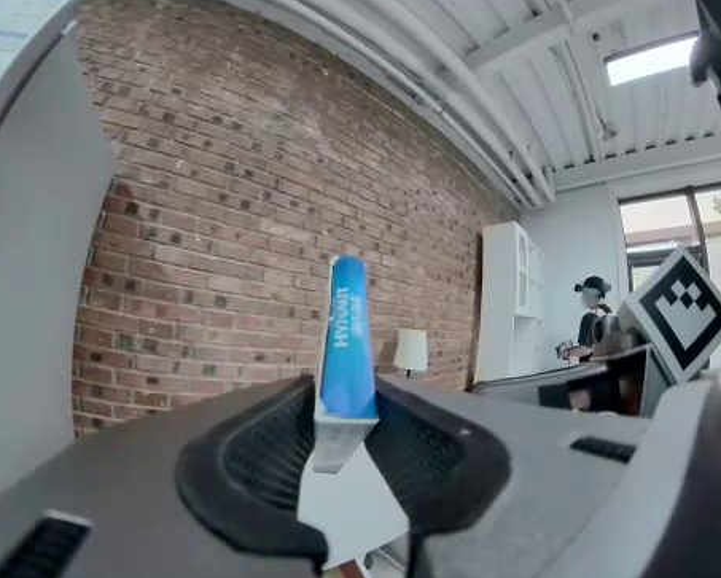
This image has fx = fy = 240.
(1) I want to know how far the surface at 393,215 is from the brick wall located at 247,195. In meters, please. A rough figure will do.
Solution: 0.75 m
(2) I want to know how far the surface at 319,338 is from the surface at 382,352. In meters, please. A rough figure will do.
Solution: 0.38 m
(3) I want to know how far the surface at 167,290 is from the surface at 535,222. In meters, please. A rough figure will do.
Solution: 3.60 m
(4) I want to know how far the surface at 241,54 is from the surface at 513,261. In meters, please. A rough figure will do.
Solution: 2.18 m
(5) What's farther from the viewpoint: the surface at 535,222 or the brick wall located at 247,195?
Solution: The surface at 535,222
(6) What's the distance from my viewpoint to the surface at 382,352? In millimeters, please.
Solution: 1180 mm
